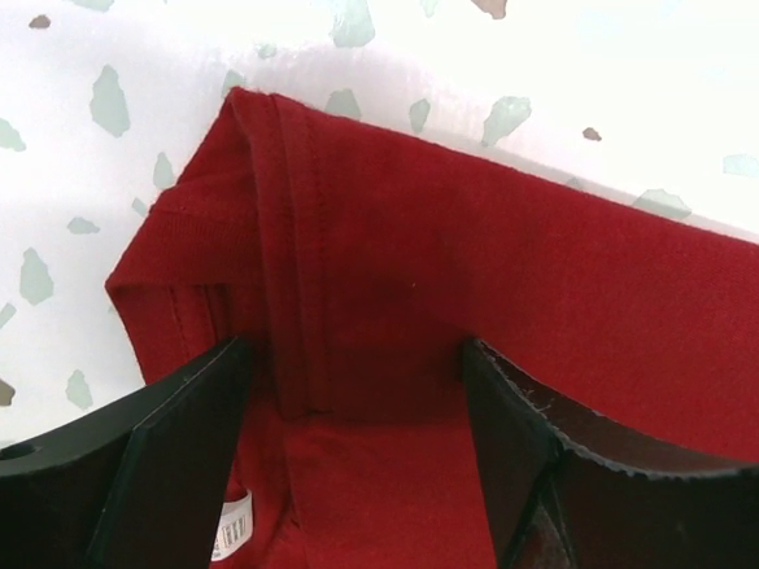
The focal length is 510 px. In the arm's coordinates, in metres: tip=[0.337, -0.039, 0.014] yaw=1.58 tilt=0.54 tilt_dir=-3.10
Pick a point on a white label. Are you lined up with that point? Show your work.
White label: pixel (236, 515)
Going straight down, the gripper lands at: (354, 349)
Offset right in the image: about -0.036 m
Offset up in the image: about -0.052 m
Image right, in the arm's axes = (cos(yaw), sin(yaw)) = (cos(1.58), sin(1.58)) = (-0.009, 1.000)
Image up, in the arm's axes = (-sin(yaw), cos(yaw)) = (-1.000, -0.009)
Move = offset right * image right + offset up * image up = -0.036 * (-0.009, 1.000) + (-0.052) * (-1.000, -0.009) = (0.052, -0.036) m
Target = tip + move = (0.337, -0.039) + (0.052, -0.036) = (0.389, -0.075) m
Length of the move = sqrt(0.052^2 + (-0.036)^2) = 0.063 m
Lined up (within 0.02 m)? 0.063 >= 0.02, so no
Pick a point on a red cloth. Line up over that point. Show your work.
Red cloth: pixel (337, 241)
Going straight down, the gripper lands at: (354, 349)
Offset right in the image: about -0.004 m
Offset up in the image: about 0.034 m
Image right, in the arm's axes = (cos(yaw), sin(yaw)) = (cos(1.58), sin(1.58)) = (-0.009, 1.000)
Image up, in the arm's axes = (-sin(yaw), cos(yaw)) = (-1.000, -0.009)
Move = offset right * image right + offset up * image up = -0.004 * (-0.009, 1.000) + 0.034 * (-1.000, -0.009) = (-0.034, -0.004) m
Target = tip + move = (0.337, -0.039) + (-0.034, -0.004) = (0.303, -0.043) m
Length of the move = sqrt((-0.034)^2 + (-0.004)^2) = 0.034 m
Lined up before moving (within 0.02 m)? 0.034 >= 0.02, so no
